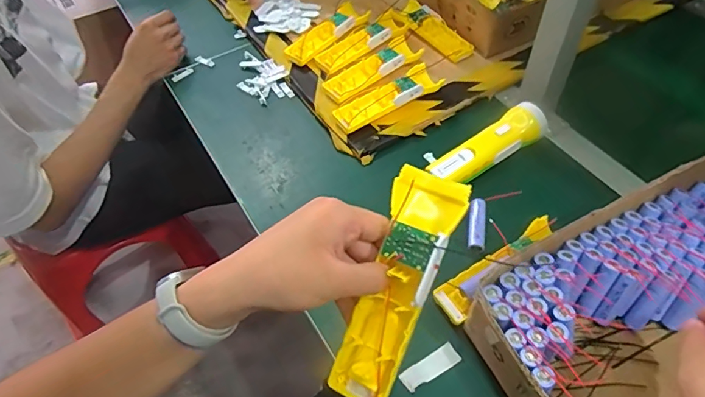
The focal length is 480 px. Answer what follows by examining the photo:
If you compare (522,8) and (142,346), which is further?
(522,8)

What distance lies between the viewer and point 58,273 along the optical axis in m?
0.947

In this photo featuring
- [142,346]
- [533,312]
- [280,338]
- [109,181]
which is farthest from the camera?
[280,338]

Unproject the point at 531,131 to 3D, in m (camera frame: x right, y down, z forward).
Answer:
(0.229, -0.086, 0.613)

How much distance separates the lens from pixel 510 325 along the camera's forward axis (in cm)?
42.0

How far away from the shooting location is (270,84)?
0.742m

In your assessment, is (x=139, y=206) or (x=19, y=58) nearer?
(x=19, y=58)

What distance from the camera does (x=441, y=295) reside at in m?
0.503

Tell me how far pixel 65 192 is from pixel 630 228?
764 millimetres

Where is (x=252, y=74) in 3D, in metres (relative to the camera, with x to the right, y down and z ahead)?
(-0.163, -0.201, 0.776)

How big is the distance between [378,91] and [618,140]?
2.117 feet

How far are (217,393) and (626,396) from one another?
39.74 inches

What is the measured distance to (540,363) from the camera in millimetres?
397

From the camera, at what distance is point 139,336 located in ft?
1.110

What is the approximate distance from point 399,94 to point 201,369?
0.937 meters

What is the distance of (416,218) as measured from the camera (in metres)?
0.338

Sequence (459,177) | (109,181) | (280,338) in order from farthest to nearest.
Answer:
(280,338) → (109,181) → (459,177)

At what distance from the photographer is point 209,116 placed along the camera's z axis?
0.734 meters

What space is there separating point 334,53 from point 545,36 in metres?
0.309

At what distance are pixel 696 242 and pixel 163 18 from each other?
0.775 m

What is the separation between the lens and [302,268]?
30.5 centimetres

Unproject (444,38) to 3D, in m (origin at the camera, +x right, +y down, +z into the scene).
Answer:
(0.147, -0.256, 0.762)

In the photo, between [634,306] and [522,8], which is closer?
[634,306]
